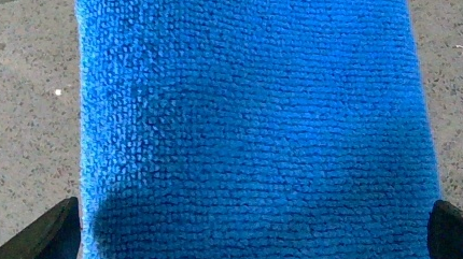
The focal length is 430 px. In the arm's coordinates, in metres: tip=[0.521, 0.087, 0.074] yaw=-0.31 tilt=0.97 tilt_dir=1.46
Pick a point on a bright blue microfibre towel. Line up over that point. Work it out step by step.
Bright blue microfibre towel: pixel (242, 100)
Where the gripper would land: (247, 216)
Error right in the image ≈ 0.000 m
Error up in the image ≈ 0.029 m
Image right, in the arm's axes = (cos(yaw), sin(yaw)) = (cos(-0.31), sin(-0.31)) = (0.952, -0.305)
Image up, in the arm's axes = (-sin(yaw), cos(yaw)) = (0.305, 0.952)
Move = error right * image right + error up * image up = 0.000 * (0.952, -0.305) + 0.029 * (0.305, 0.952) = (0.009, 0.028) m
New position = tip + move = (0.521, 0.087) + (0.009, 0.028) = (0.530, 0.115) m
Distance to move = sqrt(0.009^2 + 0.028^2) = 0.029 m
Lined up before the move (within 0.02 m)? 0.029 >= 0.02, so no
